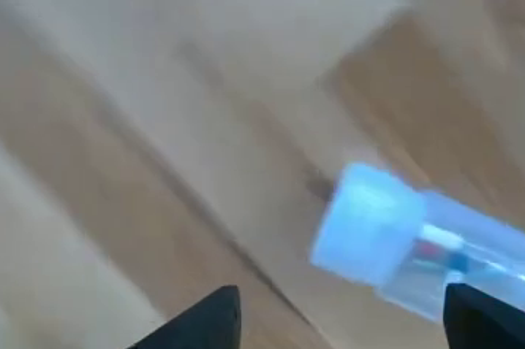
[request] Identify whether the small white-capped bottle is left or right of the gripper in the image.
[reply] right
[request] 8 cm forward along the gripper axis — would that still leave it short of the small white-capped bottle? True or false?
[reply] false
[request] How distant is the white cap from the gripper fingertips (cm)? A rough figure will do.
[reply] 4 cm
